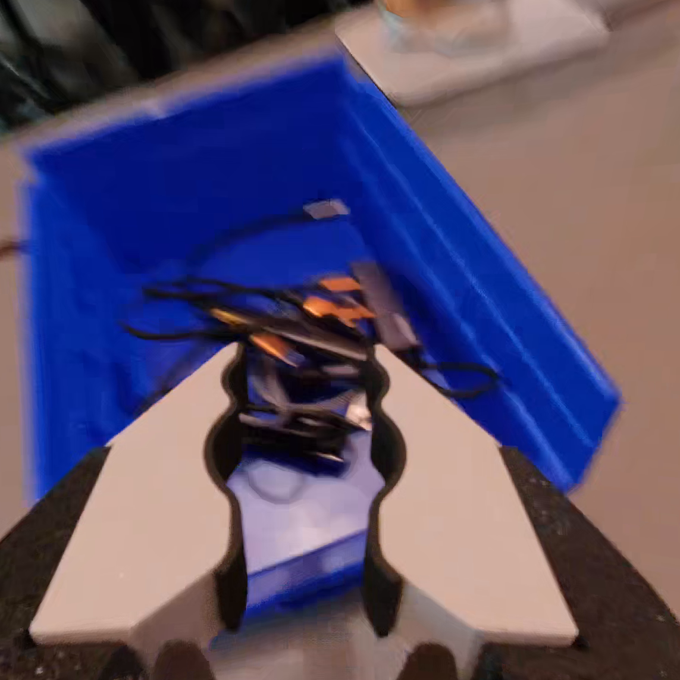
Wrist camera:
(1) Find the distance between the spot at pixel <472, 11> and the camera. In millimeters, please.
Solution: roughly 543 millimeters
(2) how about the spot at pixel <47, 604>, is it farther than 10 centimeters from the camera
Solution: nope
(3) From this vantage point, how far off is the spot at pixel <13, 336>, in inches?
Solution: roughly 13.6 inches
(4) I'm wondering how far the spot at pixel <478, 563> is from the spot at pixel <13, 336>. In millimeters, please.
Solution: roughly 384 millimeters
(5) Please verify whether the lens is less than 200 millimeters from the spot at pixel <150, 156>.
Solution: nope
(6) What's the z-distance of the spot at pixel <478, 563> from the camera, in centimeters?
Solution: roughly 7.0 centimeters
